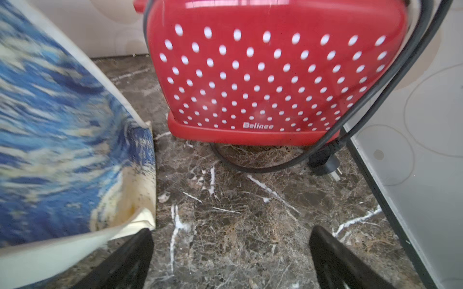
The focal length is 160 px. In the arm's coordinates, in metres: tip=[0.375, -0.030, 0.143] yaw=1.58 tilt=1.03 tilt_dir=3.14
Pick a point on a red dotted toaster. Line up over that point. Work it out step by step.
Red dotted toaster: pixel (264, 67)
Spot straight below the gripper: (228, 245)
Gap right in the image ~ 0.029 m
Gap up in the image ~ 0.130 m
Image right, in the arm's axes = (cos(yaw), sin(yaw)) = (cos(1.58), sin(1.58)) = (-0.009, 1.000)
Image up, in the arm's axes = (-sin(yaw), cos(yaw)) = (-1.000, -0.009)
Move = gap right * image right + gap up * image up = 0.029 * (-0.009, 1.000) + 0.130 * (-1.000, -0.009) = (-0.130, 0.028) m
Target = tip + move = (0.375, -0.030) + (-0.130, 0.028) = (0.245, -0.002) m
Length of the move = sqrt((-0.130)**2 + 0.028**2) = 0.133 m
Already lined up (within 0.02 m)? 0.133 >= 0.02, so no
